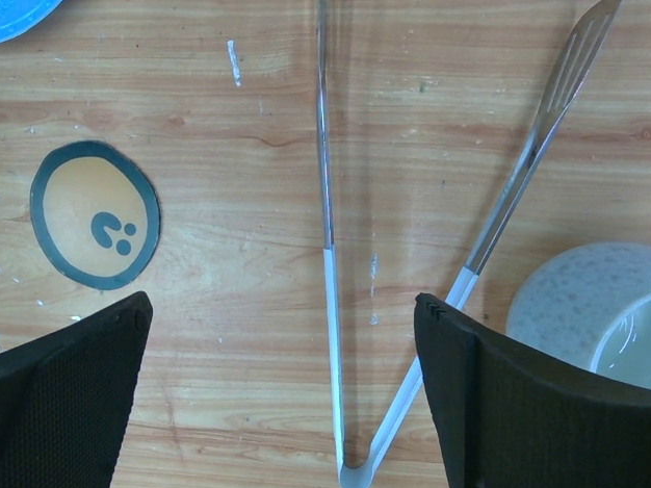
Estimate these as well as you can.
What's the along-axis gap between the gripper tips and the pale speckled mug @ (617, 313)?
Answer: 0.010m
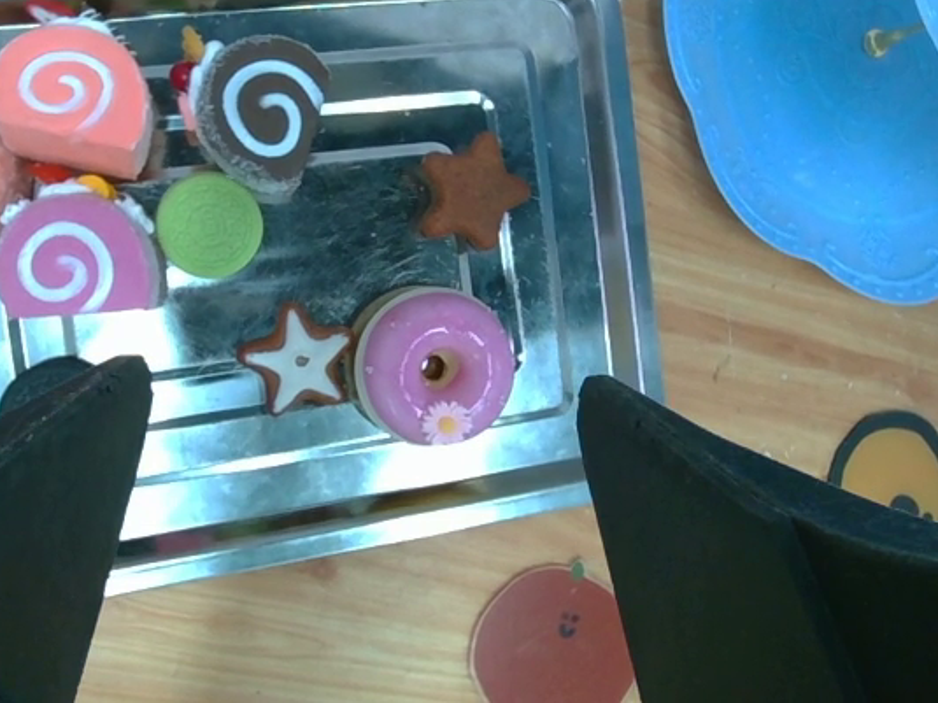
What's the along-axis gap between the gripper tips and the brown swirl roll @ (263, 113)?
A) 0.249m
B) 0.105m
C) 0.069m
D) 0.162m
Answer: D)
